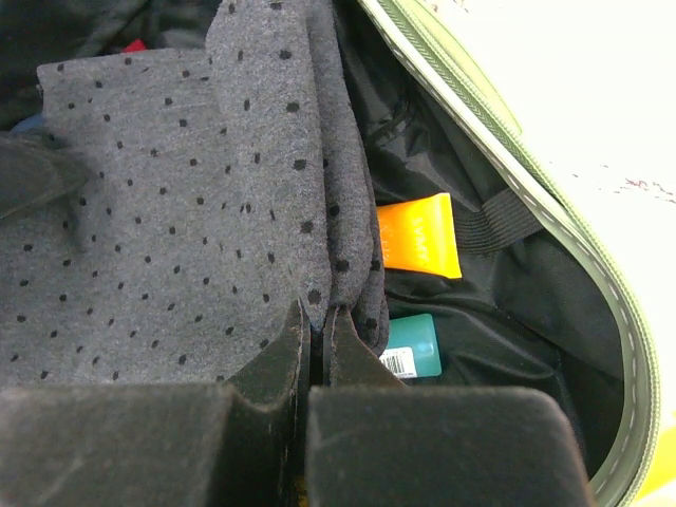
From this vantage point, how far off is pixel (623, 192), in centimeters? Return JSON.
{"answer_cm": 25.0}
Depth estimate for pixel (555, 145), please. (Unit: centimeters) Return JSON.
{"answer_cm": 26.0}
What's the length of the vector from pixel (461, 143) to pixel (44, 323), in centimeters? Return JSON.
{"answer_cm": 22.8}
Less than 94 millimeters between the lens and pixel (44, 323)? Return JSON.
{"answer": false}
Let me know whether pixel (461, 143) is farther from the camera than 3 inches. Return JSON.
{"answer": true}
